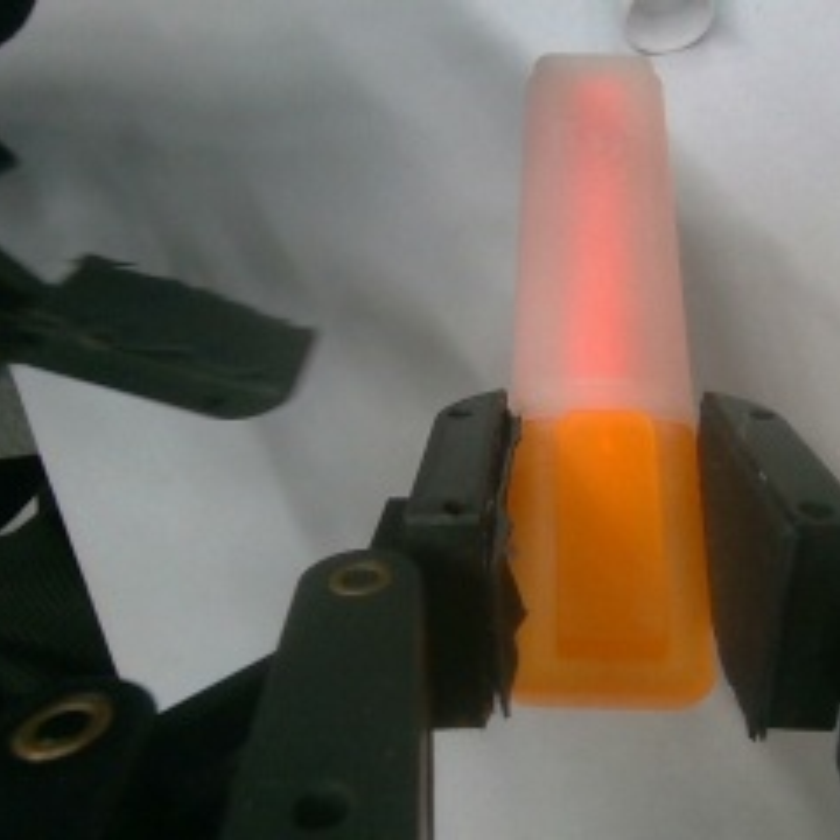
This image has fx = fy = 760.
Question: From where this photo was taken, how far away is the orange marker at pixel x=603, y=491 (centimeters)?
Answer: approx. 8.1 centimeters

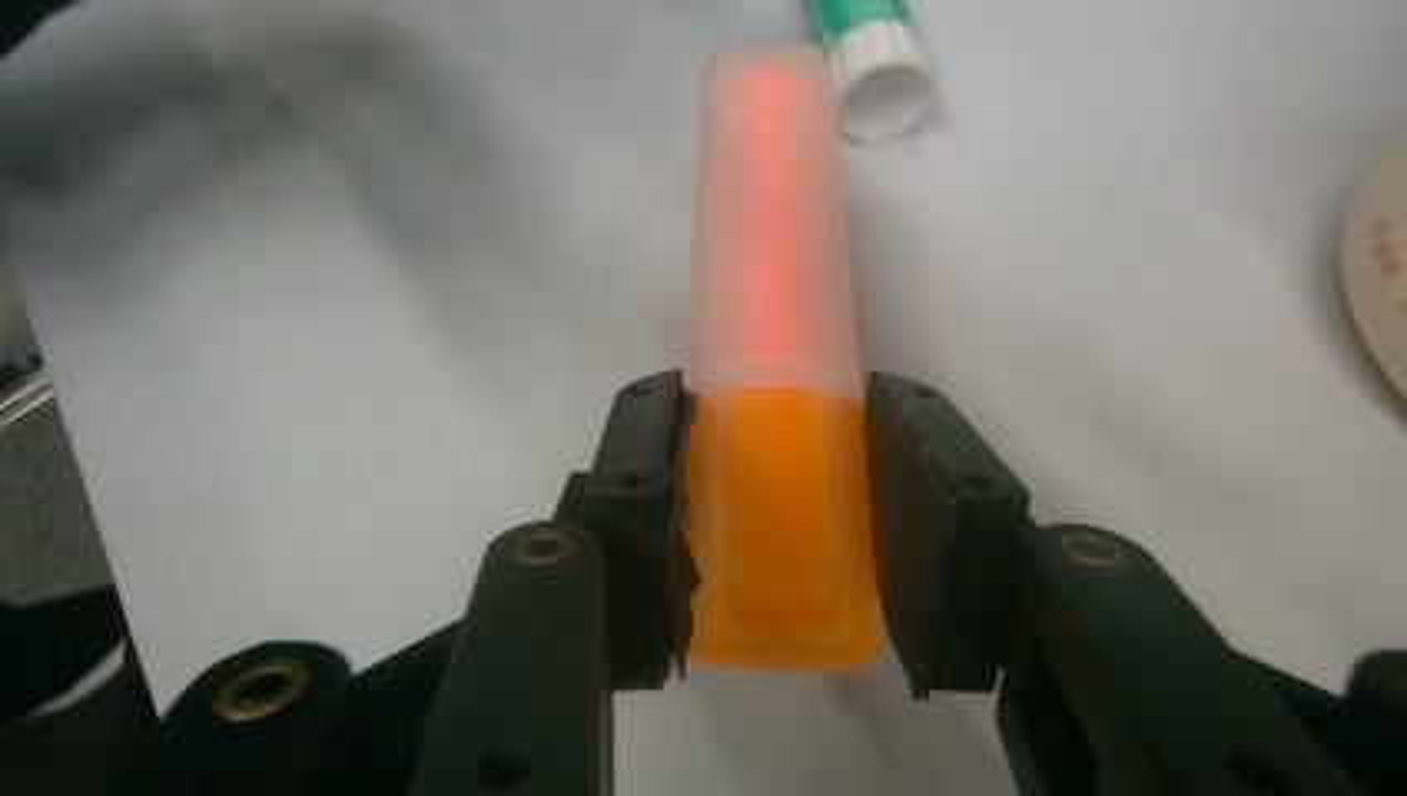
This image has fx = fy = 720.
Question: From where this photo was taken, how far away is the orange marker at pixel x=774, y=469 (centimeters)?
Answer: approx. 8.1 centimeters

